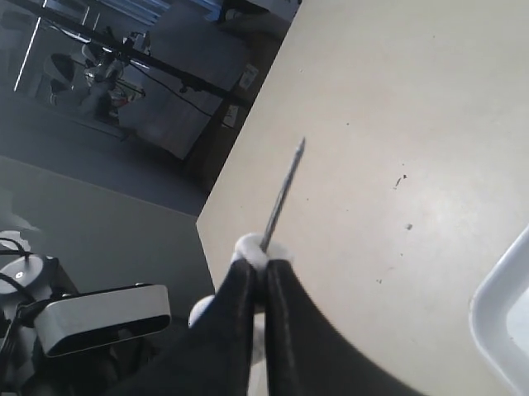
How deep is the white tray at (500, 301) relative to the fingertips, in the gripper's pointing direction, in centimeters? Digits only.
10.4
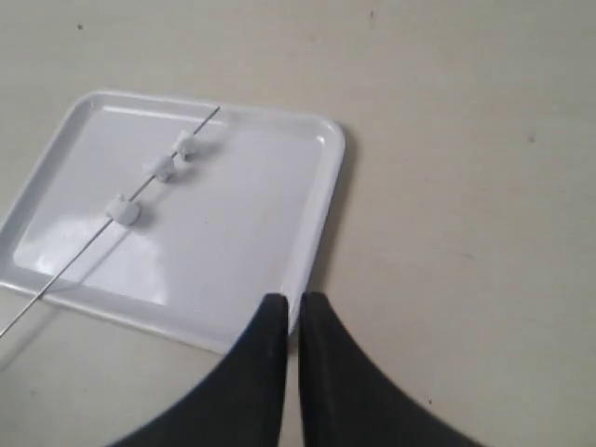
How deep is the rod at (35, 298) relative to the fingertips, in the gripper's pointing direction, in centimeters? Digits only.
19.8
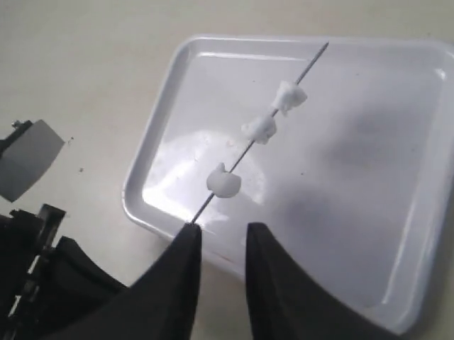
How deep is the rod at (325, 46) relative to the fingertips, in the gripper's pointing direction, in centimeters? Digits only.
18.6
